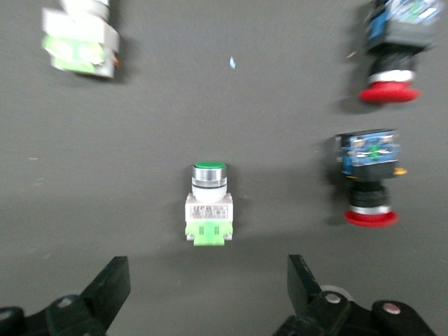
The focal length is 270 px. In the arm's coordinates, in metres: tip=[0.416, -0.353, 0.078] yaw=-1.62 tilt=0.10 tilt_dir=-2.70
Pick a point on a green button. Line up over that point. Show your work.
Green button: at (206, 164)
Where the gripper would land: (209, 239)
Offset right in the image ≈ -0.002 m
Offset up in the image ≈ 0.057 m
Image right, in the arm's axes = (cos(yaw), sin(yaw)) = (cos(-1.62), sin(-1.62)) = (-0.049, -0.999)
Image up, in the arm's axes = (-sin(yaw), cos(yaw)) = (0.999, -0.049)
Move = offset right · image right + offset up · image up = -0.002 · (-0.049, -0.999) + 0.057 · (0.999, -0.049) = (0.057, -0.001) m
New position = tip + move = (0.416, -0.353) + (0.057, -0.001) = (0.473, -0.354) m
Distance to move = √(0.057² + (-0.001)²) = 0.057 m
Already lined up (within 0.02 m)? 0.057 ≥ 0.02, so no
